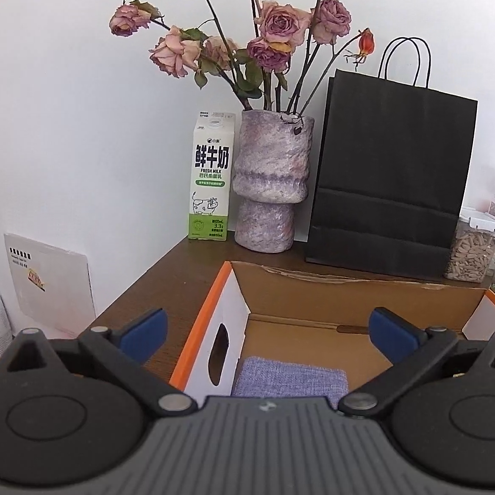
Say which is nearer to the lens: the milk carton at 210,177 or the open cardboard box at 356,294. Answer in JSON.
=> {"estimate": "open cardboard box"}
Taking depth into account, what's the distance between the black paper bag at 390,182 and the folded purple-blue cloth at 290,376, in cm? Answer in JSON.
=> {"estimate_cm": 35.7}
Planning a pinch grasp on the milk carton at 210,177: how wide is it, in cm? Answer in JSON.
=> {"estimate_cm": 7.0}
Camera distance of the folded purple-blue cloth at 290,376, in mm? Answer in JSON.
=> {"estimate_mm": 263}
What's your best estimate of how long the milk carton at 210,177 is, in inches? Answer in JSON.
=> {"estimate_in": 9.2}
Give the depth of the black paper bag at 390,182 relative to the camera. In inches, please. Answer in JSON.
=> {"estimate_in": 19.2}
